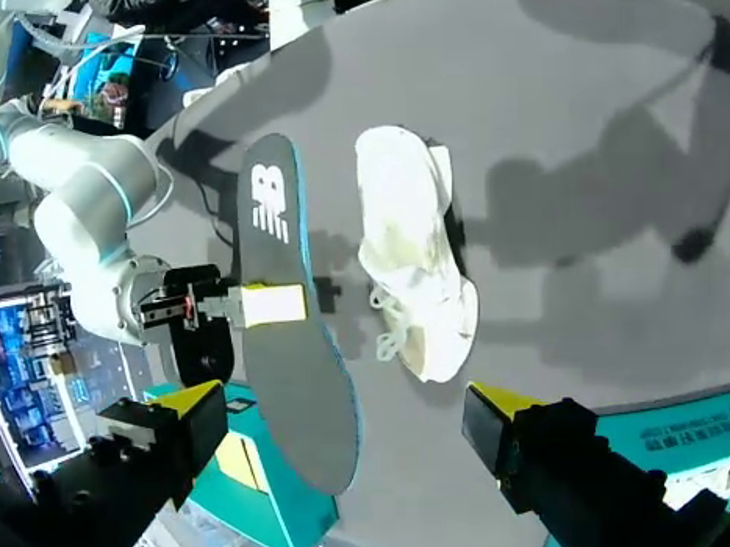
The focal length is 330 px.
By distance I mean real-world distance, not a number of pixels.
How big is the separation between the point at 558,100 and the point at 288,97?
0.398m

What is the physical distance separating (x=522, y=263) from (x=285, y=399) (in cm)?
28.9

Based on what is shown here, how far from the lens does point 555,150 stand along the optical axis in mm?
314

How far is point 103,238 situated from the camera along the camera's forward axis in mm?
275

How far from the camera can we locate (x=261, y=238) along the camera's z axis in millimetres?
220

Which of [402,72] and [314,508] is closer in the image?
[402,72]

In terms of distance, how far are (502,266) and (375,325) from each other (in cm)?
18.6

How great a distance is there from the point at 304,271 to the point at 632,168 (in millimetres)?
369

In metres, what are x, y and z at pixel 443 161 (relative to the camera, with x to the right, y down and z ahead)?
(0.093, -0.132, 0.369)

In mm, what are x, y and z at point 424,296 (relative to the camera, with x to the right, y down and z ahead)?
(54, 21, 301)

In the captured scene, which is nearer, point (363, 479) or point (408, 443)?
point (408, 443)

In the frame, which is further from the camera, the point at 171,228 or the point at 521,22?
the point at 171,228

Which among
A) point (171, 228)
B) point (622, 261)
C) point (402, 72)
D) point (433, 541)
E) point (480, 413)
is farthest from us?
point (171, 228)

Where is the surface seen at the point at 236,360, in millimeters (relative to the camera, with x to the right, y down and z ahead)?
(-249, 170, 596)

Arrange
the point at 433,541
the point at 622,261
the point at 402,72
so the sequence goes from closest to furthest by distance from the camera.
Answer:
the point at 622,261 < the point at 402,72 < the point at 433,541

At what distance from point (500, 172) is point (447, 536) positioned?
58.0 centimetres

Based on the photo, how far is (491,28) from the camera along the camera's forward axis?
318mm

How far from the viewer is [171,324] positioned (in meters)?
0.229

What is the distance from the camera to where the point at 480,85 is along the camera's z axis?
0.341m

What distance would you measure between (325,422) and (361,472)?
0.372m

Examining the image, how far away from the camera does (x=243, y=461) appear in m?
0.635

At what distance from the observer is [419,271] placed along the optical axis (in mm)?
269

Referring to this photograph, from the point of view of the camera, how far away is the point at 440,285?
1.012ft
